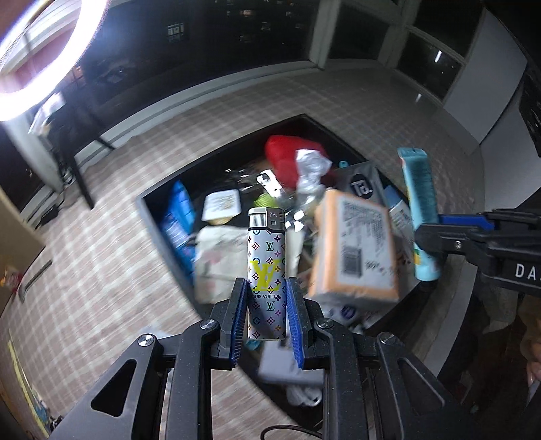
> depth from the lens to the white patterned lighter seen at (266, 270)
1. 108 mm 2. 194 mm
1.
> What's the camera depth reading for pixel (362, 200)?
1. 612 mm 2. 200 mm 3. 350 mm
2.
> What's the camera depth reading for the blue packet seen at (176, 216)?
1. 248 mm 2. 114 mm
1.
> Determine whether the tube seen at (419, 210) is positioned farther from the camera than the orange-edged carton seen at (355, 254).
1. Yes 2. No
2.
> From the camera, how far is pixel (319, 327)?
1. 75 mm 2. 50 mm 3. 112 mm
1.
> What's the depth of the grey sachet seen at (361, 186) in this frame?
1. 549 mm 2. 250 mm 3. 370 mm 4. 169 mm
2.
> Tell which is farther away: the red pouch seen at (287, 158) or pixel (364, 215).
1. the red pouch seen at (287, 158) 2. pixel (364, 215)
1.
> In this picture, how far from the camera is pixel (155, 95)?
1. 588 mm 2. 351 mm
2.
